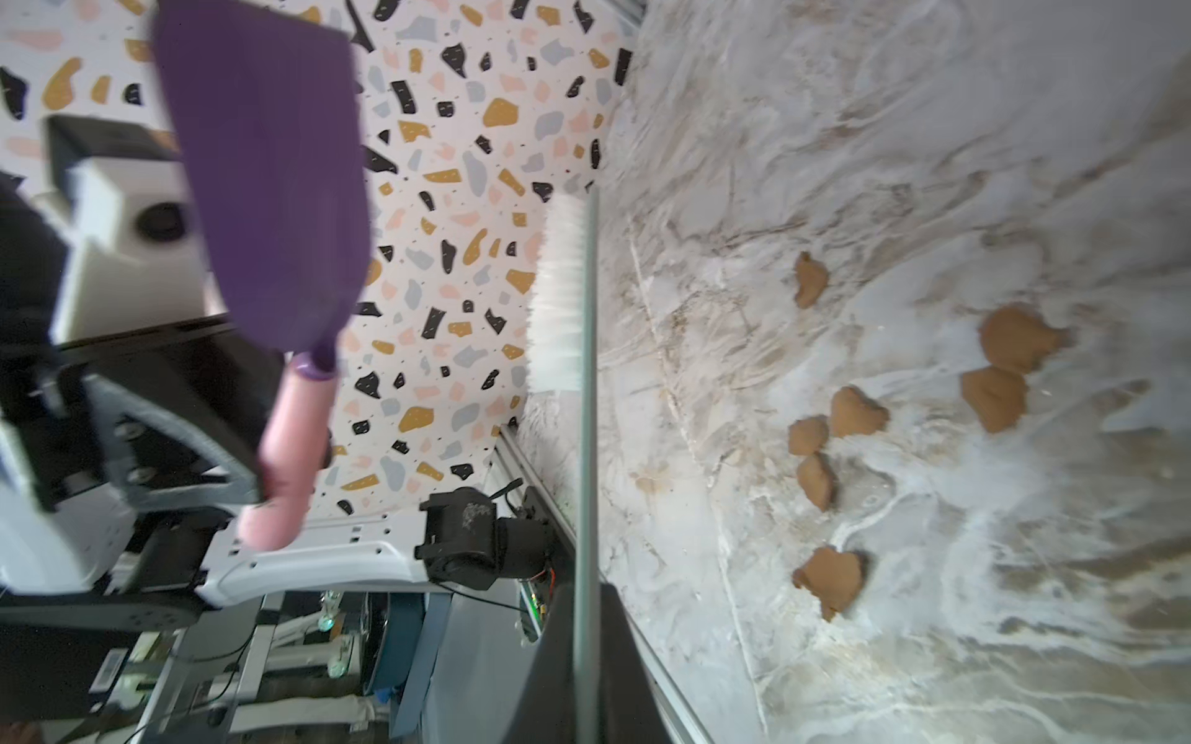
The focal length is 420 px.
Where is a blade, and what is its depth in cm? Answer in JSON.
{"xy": [270, 180], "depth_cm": 10.6}
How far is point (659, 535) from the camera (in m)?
0.358
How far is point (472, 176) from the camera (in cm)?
68.7
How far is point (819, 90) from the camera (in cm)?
32.0
